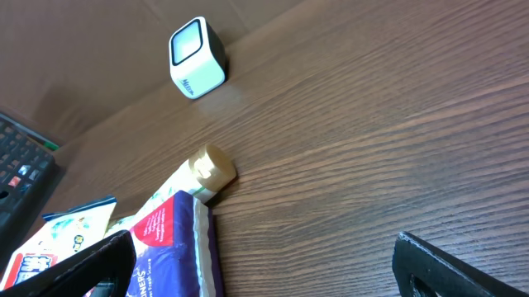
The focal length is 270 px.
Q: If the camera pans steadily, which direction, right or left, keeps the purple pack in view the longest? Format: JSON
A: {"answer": "left"}
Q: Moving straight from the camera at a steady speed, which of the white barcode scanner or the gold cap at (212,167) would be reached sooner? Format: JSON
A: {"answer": "the gold cap"}
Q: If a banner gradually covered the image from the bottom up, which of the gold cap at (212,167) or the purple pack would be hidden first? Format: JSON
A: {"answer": "the purple pack"}
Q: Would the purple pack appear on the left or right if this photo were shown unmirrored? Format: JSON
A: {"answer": "left"}
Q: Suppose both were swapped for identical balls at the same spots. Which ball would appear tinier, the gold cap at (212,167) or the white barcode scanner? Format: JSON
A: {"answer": "the white barcode scanner"}
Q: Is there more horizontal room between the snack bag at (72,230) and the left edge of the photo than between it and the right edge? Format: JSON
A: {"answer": "no"}
